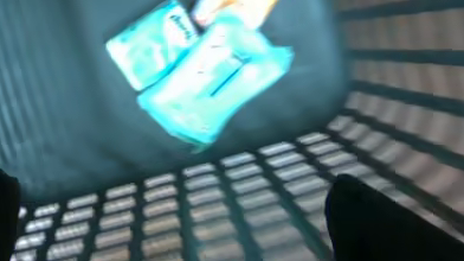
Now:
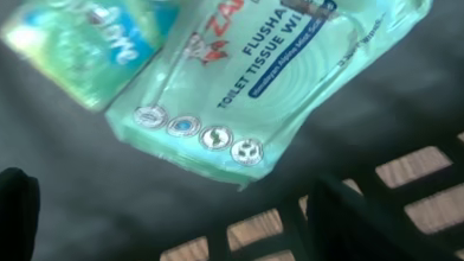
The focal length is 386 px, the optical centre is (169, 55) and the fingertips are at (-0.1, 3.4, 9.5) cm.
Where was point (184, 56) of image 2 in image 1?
[185, 72]
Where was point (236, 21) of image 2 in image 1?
[210, 60]
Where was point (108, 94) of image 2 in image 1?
[146, 84]
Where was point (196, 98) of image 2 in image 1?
[186, 93]
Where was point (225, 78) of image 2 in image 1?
[200, 86]
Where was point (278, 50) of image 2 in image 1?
[226, 75]
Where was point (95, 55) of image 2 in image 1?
[147, 64]
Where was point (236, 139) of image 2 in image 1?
[199, 119]
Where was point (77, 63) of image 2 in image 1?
[138, 66]
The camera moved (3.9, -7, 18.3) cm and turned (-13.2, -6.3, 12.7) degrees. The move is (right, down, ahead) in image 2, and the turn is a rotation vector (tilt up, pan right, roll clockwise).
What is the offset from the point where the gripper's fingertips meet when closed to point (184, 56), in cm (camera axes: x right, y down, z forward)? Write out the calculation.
In image 1: (185, 72)
Lens distortion: small
Corrected for the turn = (185, 72) rotated by (13.2, 6.3, -12.7) degrees = (222, -26)
Disparity in y = -26 - 56 = -82 px
Pixels from centre = -26 - 55 = -81 px
Depth = (focal length * move down - pixels from centre * move ahead) / disparity = (386 * (-7) - (-81) * 18.3) / (-82) = (-2702 - (-1482.3)) / (-82) = -1219.7 / (-82) = 14.9 cm
Right of the camera = (x - centre x) * depth / focal length = (184 - 169) * 14.9 / 386 = 0.6 cm
Down from the camera = (y - centre y) * depth / focal length = (56 - 55) * 14.9 / 386 = 0.0 cm
Offset = (right, down, depth) - fingertips = (0.6, 0.0, 14.9) - (-0.1, 3.4, 9.5) = (0.7, -3.4, 5.4) cm
Is that point where the fingertips would close? no
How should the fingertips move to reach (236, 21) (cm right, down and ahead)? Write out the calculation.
In image 1: (210, 60)
Lens distortion: small
Corrected for the turn = (210, 60) rotated by (13.2, 6.3, -12.7) degrees = (245, -45)
Disparity in y = -45 - 21 = -66 px
Pixels from centre = -45 - 55 = -100 px
Depth = (focal length * move down - pixels from centre * move ahead) / disparity = (386 * (-7) - (-100) * 18.3) / (-66) = (-2702 - (-1830)) / (-66) = -872 / (-66) = 13.2 cm
Right of the camera = (x - centre x) * depth / focal length = (236 - 169) * 13.2 / 386 = 2.3 cm
Down from the camera = (y - centre y) * depth / focal length = (21 - 55) * 13.2 / 386 = -1.2 cm
Offset = (right, down, depth) - fingertips = (2.3, -1.2, 13.2) - (-0.1, 3.4, 9.5) = (2.4, -4.6, 3.7) cm
Is that point where the fingertips would close? no
